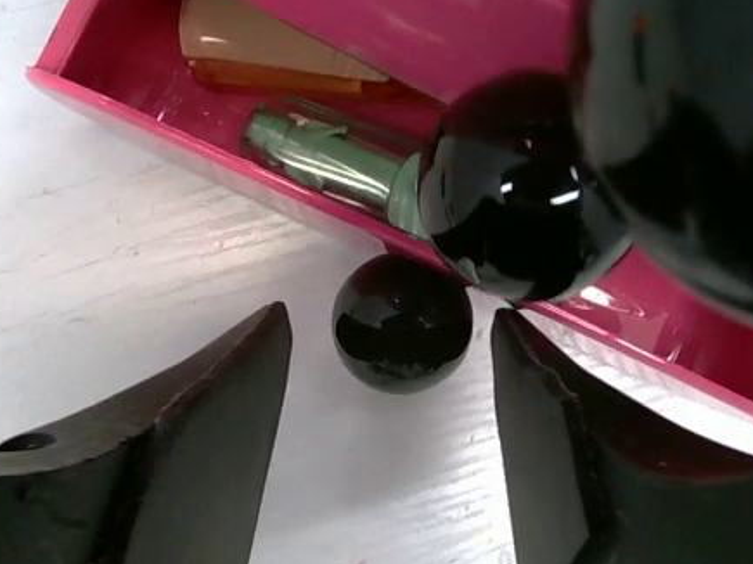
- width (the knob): 2.8cm
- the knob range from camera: 13.5cm
